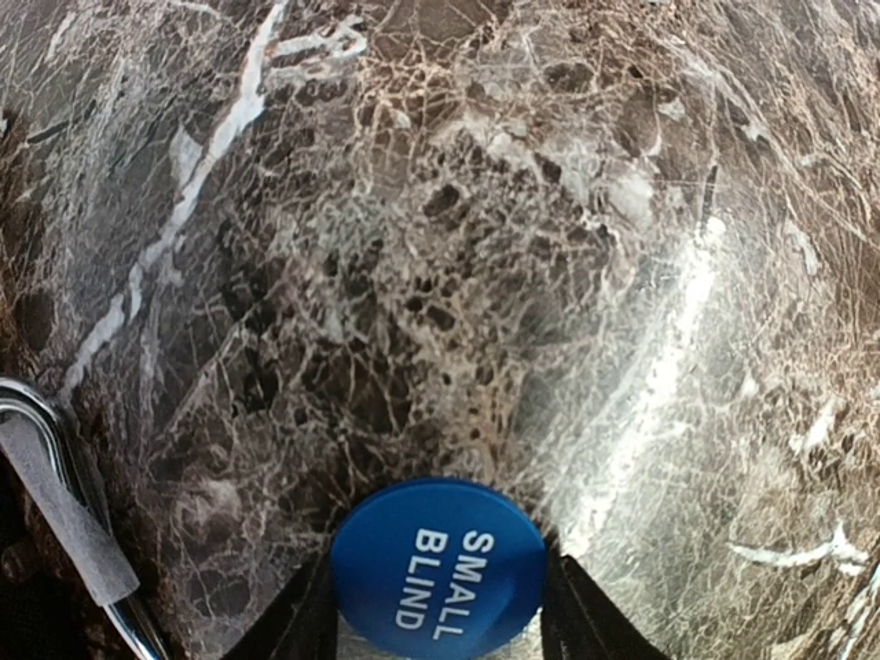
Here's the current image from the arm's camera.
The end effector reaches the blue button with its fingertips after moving 0.0 cm to the left, 0.8 cm up and 0.1 cm forward.
